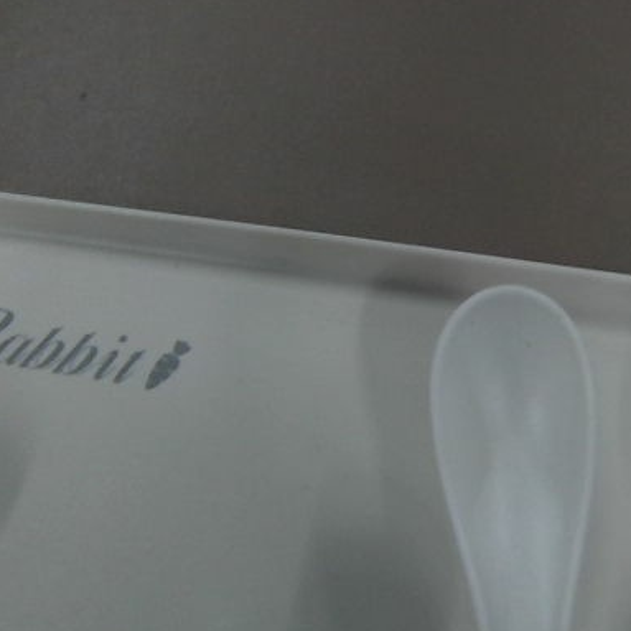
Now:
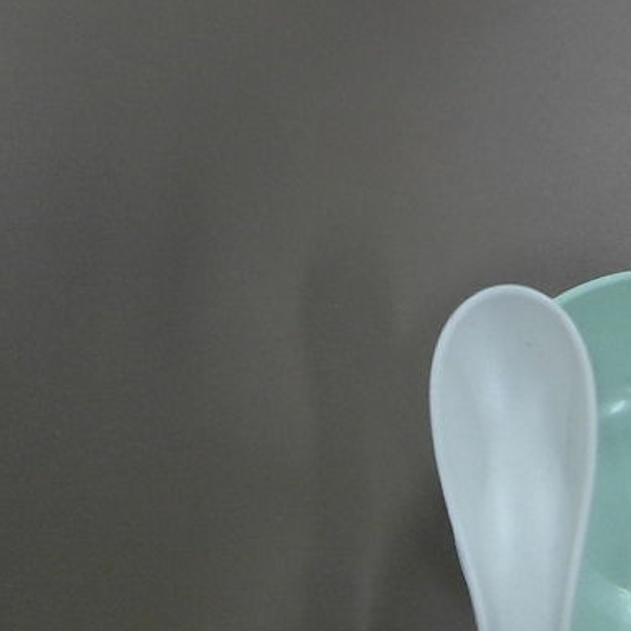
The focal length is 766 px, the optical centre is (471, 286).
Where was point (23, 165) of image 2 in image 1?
out of view
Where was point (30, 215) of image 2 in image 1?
out of view
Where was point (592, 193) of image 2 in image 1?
out of view
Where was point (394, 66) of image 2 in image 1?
out of view
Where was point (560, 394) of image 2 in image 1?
moved
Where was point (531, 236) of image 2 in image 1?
out of view
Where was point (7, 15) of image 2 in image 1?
out of view
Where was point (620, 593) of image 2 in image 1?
out of view
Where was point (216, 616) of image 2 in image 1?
out of view
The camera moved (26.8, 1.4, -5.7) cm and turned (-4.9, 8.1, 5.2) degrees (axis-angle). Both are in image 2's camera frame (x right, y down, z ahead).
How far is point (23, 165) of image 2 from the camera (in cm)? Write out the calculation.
Match in image 1: out of view, so can't triangulate
Depth ≈ 30.8 cm
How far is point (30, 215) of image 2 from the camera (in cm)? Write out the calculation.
Match in image 1: out of view, so can't triangulate
Depth ≈ 29.9 cm
